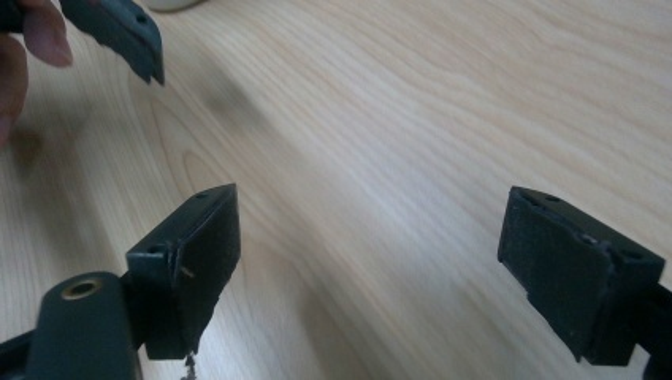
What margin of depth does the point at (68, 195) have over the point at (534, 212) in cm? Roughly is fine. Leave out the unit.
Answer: 9
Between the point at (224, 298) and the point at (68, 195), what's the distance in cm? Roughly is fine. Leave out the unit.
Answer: 10
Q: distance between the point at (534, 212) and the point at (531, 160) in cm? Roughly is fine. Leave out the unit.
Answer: 8
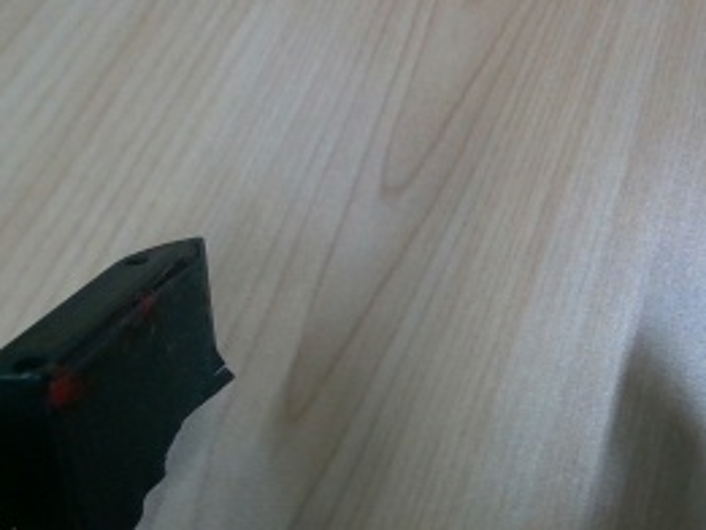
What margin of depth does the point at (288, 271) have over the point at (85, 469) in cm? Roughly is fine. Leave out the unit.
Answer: 6
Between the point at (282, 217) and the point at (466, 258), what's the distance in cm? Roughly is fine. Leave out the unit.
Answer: 4
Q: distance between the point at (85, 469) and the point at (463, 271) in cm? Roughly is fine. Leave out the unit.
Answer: 8
